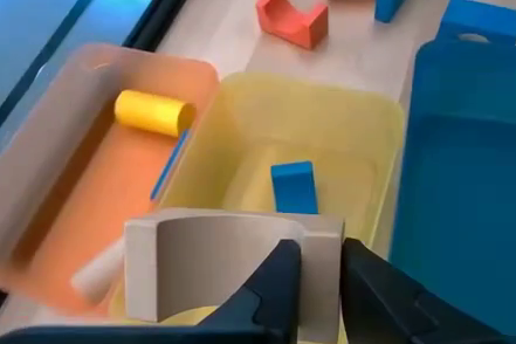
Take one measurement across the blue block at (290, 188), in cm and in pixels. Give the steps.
True size ~ 3.0 cm
Opposite edges: (272, 191), (315, 186)
Size in pixels = sqrt((315 - 272)**2 + (191 - 186)**2) = 43 px
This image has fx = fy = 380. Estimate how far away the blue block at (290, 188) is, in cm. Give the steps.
Distance = focal length * true size / size in pixels = 380 * 3.0 / 43 = 26.5 cm
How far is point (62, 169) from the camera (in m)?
0.304
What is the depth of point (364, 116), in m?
0.255
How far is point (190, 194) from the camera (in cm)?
25.0
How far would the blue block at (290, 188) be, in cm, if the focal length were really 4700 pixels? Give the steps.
Distance = focal length * true size / size in pixels = 4700 * 3.0 / 43 = 327.9 cm
